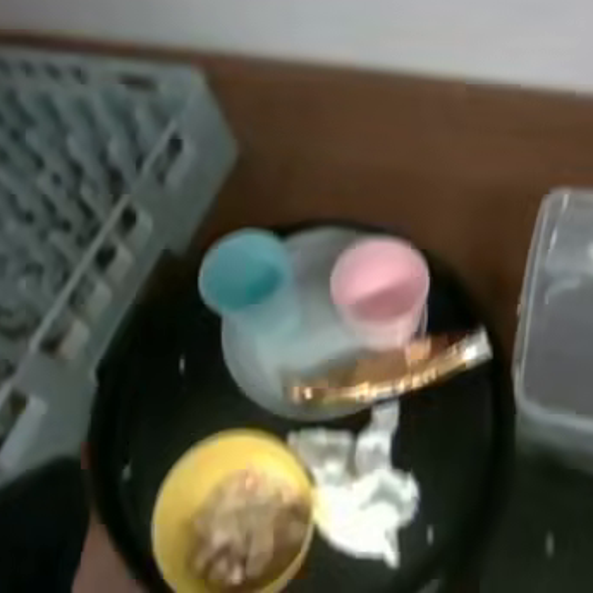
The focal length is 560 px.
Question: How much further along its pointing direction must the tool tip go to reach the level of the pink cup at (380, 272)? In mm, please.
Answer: 352 mm

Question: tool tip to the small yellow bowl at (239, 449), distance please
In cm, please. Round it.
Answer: 37 cm

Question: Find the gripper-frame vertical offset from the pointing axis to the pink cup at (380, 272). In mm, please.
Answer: 113 mm down

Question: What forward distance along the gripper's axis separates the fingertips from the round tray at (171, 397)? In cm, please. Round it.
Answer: 34 cm

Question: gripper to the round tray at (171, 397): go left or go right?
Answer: left

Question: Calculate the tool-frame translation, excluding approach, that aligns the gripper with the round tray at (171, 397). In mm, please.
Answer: 166 mm to the left; 234 mm down

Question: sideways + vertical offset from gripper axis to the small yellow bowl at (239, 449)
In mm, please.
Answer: 89 mm to the left; 229 mm down

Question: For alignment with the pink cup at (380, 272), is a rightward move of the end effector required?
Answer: yep

